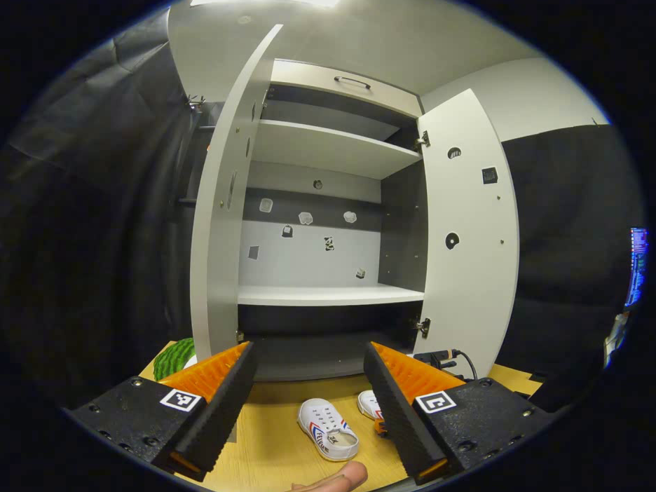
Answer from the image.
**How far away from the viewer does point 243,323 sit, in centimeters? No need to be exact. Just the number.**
61

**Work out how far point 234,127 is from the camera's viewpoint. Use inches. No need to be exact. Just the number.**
7

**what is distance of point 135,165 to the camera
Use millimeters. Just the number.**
486

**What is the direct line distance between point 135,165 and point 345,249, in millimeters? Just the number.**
792

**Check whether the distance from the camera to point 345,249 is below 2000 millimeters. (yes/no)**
yes

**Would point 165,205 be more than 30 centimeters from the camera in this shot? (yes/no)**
yes

